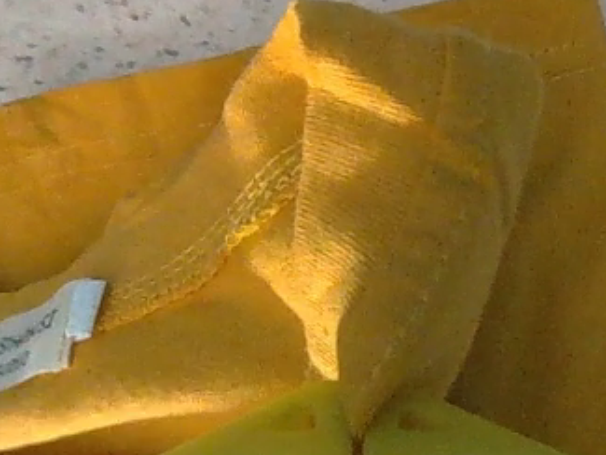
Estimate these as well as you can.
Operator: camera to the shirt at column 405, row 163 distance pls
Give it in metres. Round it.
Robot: ~0.09 m
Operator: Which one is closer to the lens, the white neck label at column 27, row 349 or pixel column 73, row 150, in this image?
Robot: the white neck label at column 27, row 349
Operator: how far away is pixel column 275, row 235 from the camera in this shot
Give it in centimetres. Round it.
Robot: ~13 cm
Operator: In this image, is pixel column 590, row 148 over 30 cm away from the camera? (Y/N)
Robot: N
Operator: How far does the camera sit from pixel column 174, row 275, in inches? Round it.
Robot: ~6 in
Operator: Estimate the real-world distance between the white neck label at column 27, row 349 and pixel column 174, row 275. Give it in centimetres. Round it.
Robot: ~3 cm
